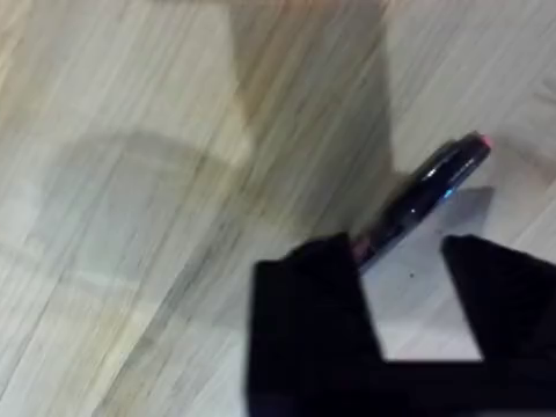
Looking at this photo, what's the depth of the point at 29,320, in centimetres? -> 20.5 cm
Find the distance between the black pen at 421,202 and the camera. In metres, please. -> 0.191 m
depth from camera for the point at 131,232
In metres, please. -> 0.190 m
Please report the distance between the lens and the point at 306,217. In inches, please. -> 7.8 in
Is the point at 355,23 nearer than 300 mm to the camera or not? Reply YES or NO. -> YES
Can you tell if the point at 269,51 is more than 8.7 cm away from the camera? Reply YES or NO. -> YES
